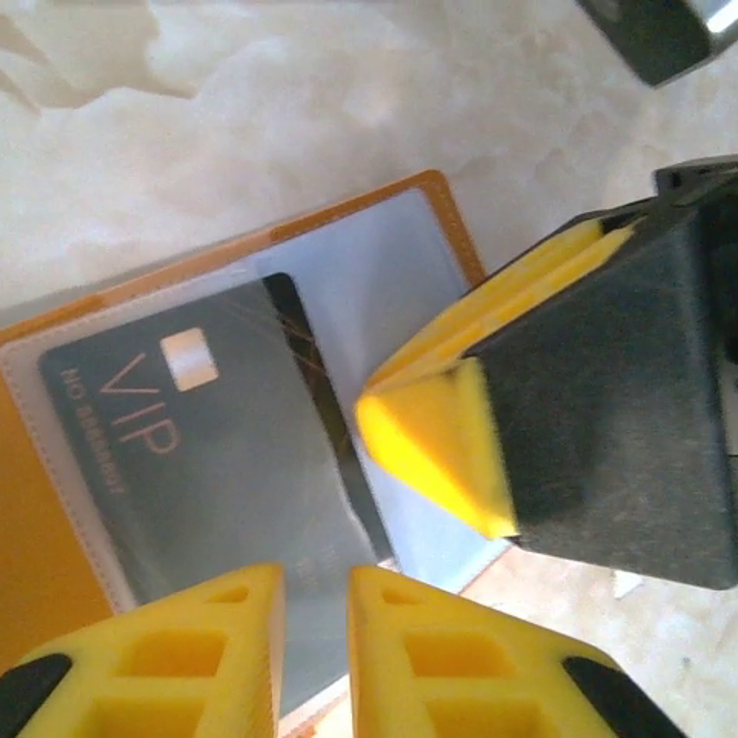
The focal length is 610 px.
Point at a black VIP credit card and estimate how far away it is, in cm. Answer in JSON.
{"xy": [200, 414], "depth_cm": 12.3}
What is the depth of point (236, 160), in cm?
14.3
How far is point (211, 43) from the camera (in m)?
0.143
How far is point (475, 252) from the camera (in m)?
0.178
